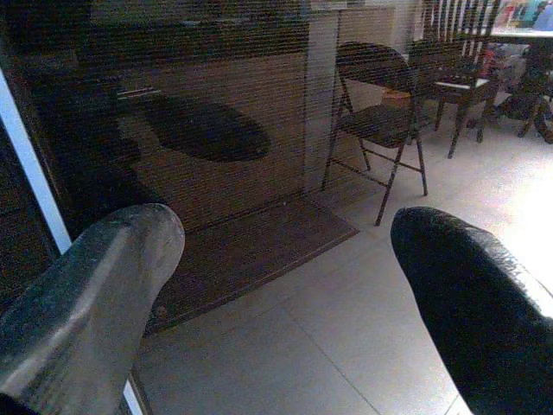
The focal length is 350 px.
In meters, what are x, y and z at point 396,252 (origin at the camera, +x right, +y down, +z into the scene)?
(0.037, 0.015, 0.108)

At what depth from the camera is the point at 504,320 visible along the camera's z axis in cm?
6.2

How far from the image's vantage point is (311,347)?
0.953m

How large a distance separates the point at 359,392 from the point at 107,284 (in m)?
0.933

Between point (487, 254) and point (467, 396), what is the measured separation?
30 mm

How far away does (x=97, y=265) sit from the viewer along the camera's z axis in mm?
64

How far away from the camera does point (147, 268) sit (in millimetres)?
79

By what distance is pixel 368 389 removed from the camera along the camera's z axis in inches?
33.66

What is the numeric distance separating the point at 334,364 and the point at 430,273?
0.927 m

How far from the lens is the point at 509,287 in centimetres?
6.3

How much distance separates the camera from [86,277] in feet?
0.201

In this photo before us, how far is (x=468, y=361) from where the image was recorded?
0.230ft

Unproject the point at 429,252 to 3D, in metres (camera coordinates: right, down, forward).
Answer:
(0.037, 0.012, 0.084)

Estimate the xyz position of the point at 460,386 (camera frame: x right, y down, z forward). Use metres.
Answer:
(0.040, 0.039, 0.075)

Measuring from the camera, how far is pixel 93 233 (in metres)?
0.071

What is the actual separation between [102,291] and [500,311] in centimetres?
7.1
